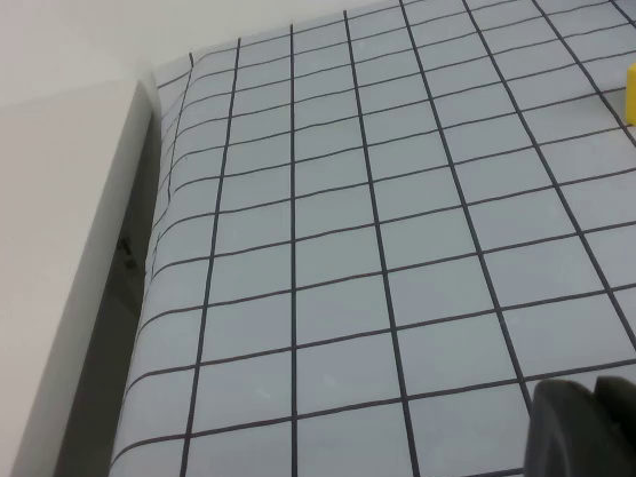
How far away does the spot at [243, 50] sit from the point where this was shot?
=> 59.5 cm
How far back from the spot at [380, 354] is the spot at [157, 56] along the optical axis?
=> 31.9 cm
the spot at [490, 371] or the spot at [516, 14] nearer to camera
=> The spot at [490, 371]
